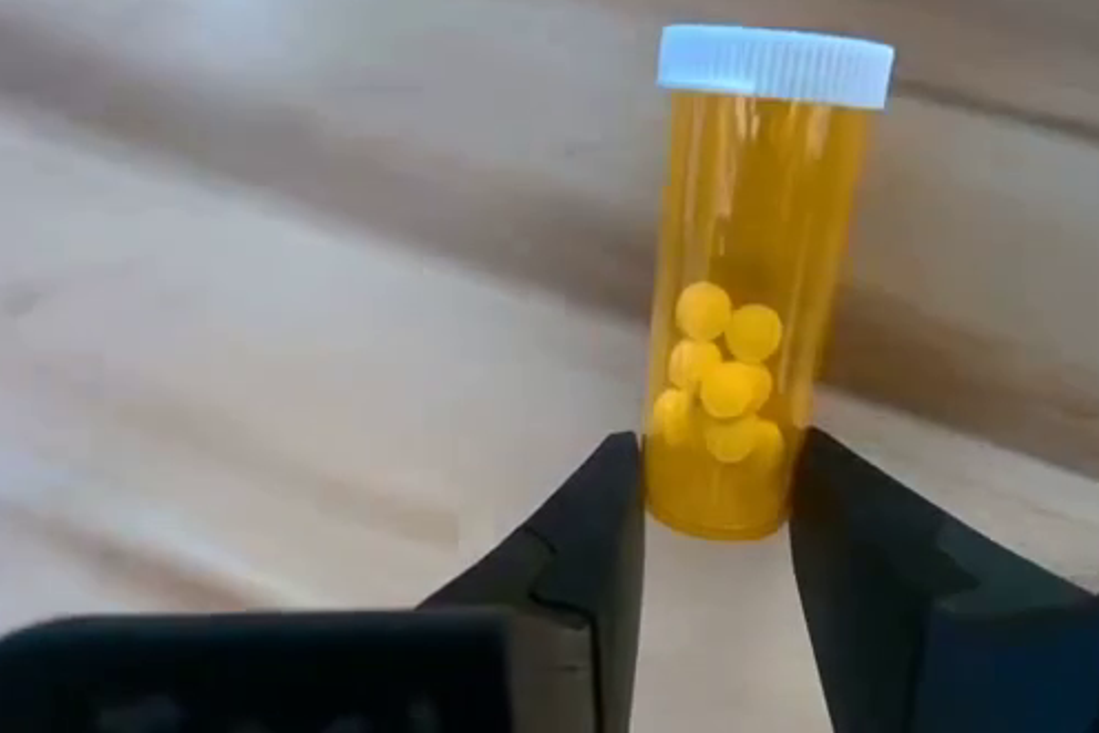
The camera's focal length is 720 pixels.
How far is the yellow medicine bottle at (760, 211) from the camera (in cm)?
9.0
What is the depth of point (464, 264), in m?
0.12
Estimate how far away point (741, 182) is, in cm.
8.5
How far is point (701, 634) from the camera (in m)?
0.13
